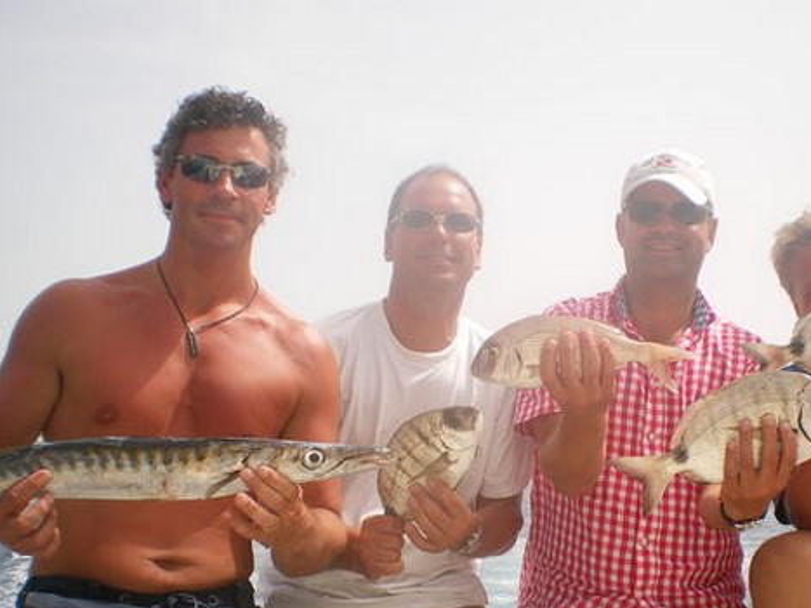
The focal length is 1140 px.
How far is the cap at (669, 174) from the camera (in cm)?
206.0
